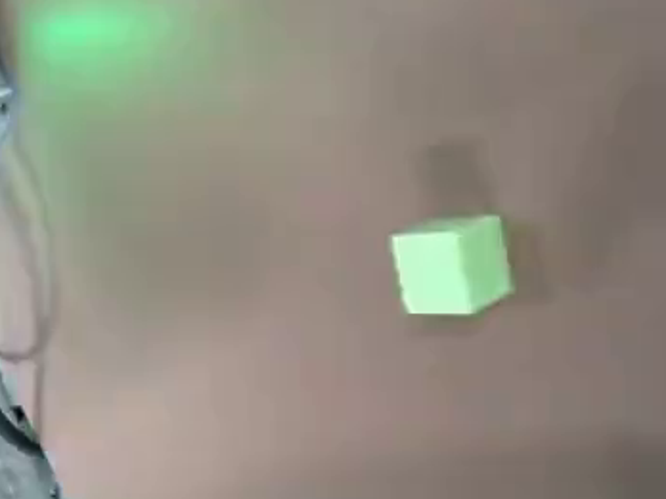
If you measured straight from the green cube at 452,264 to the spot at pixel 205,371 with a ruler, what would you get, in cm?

15.6 cm

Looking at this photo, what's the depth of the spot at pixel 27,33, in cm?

32.5 cm

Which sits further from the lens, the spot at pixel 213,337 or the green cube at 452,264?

The spot at pixel 213,337

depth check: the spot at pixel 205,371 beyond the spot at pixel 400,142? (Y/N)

Y

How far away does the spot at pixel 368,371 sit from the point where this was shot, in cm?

23.1 cm

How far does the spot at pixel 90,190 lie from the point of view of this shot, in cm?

32.4 cm

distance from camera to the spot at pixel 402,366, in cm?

21.9 cm

